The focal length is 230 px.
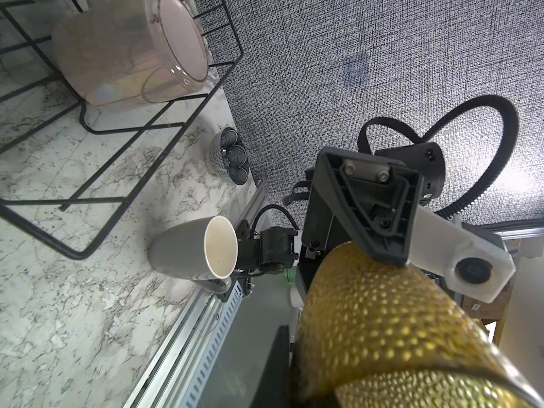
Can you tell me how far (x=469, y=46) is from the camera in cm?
50.1

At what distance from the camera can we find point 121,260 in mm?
300

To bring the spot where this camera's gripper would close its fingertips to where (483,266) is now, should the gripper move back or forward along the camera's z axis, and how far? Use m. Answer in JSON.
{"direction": "forward", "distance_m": 0.045}

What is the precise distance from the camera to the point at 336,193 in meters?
0.118

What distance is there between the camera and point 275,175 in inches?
30.34

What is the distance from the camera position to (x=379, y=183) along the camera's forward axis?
134 mm

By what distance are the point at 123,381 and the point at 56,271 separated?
14.1 centimetres

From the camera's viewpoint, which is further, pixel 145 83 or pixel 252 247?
pixel 252 247

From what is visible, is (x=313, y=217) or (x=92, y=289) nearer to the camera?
(x=313, y=217)

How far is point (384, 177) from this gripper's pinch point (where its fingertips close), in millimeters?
101

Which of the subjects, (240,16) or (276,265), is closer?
(276,265)

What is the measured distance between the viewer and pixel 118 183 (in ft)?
1.024

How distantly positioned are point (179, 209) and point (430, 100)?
0.648 meters

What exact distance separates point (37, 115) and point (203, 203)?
25.3 cm

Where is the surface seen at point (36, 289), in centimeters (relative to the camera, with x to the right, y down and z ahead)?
(-21.1, 7.3, 22.5)

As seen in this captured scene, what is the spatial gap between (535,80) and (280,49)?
0.622 metres

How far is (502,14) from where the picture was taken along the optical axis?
1.524ft

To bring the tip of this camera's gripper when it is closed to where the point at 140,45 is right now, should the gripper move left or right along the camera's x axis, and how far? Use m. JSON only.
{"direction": "left", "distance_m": 0.122}

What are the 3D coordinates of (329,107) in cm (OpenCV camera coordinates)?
(16.5, -25.2, 63.4)

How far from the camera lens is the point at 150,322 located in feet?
1.055

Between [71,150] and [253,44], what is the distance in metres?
0.511

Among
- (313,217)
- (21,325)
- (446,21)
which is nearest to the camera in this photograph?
(313,217)

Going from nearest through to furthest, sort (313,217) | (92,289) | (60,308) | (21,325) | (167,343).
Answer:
(313,217) → (21,325) → (60,308) → (92,289) → (167,343)

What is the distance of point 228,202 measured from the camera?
0.557 metres

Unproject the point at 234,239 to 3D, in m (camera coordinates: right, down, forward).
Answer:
(-0.055, 0.053, 0.360)

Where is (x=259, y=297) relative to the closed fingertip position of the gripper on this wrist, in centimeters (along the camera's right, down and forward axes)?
(-3.9, 19.2, 54.2)
